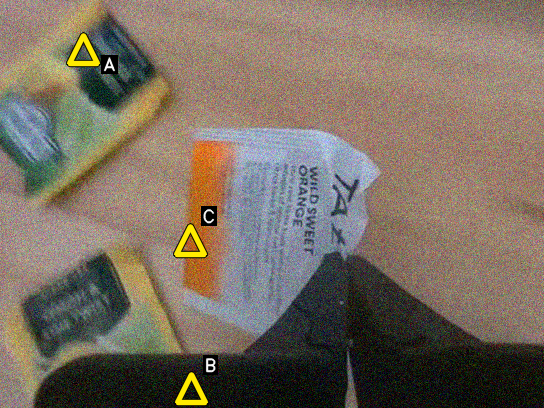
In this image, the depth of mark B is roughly 36 millimeters.
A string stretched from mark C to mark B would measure 109 millimeters.
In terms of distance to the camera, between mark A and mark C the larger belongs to mark A.
